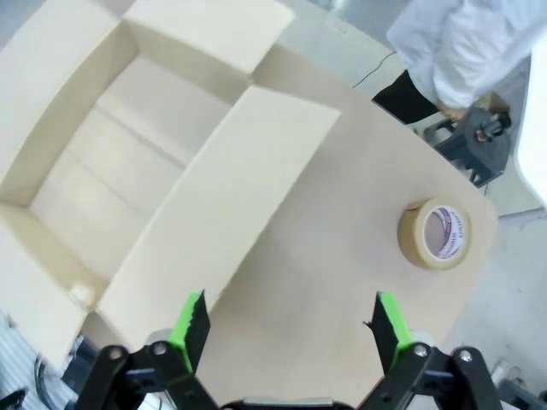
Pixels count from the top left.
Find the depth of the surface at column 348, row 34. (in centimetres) 141.8
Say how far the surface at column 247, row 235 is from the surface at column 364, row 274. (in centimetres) 21.3
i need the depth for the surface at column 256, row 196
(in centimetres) 29.9
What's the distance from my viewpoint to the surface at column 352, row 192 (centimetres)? 43.8
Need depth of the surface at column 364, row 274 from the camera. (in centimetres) 42.1
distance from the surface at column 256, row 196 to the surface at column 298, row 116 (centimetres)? 9.5
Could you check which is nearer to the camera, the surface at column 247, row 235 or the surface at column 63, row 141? surface at column 247, row 235
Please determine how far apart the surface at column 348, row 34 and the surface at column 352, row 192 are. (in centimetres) 137.8
